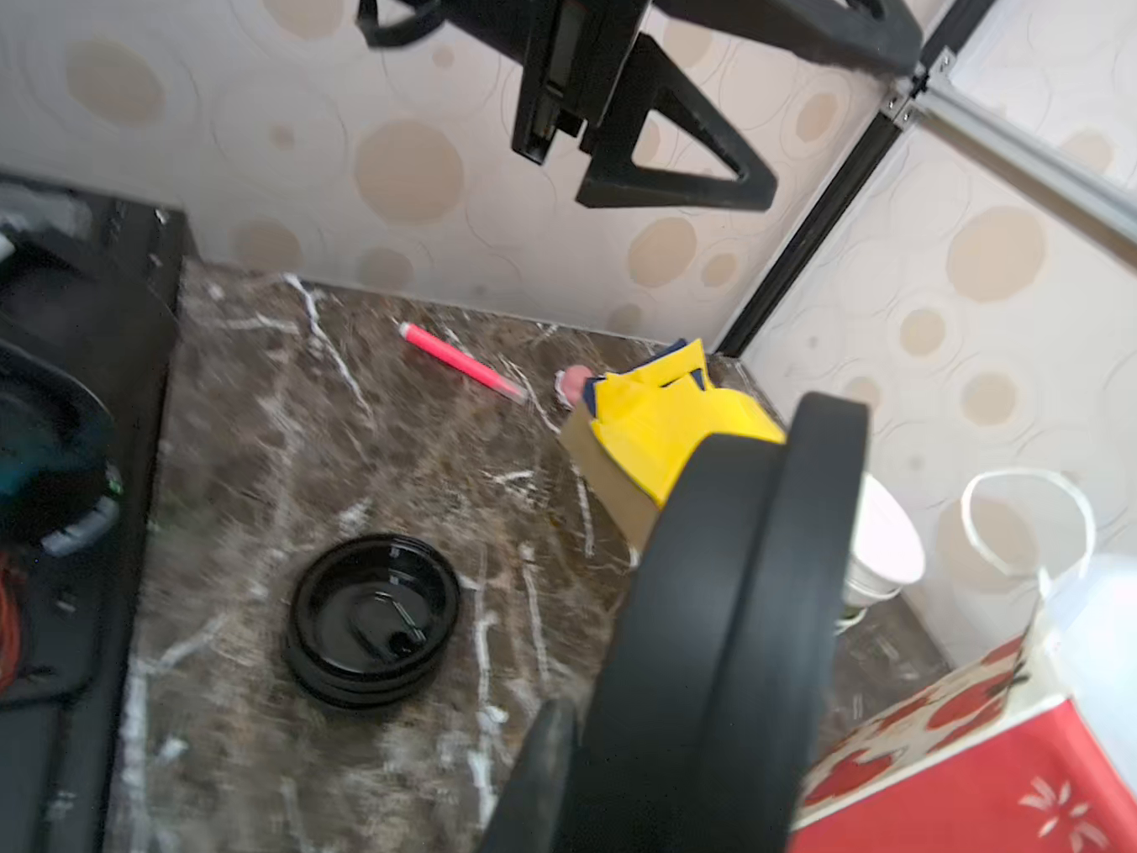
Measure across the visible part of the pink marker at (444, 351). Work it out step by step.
Actual size: about 13.6 cm
Opposite edges: (399, 326), (526, 399)
Size in pixels = sqrt((526 - 399)^2 + (399 - 326)^2) = 146 px
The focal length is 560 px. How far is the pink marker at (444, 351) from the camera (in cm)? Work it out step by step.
Depth = focal length * actual size / size in pixels = 560 * 13.6 / 146 = 52.2 cm
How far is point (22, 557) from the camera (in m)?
0.281
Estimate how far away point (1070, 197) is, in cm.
57.5
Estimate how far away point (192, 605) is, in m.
0.315
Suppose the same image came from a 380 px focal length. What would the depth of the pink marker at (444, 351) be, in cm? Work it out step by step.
Depth = focal length * actual size / size in pixels = 380 * 13.6 / 146 = 35.4 cm
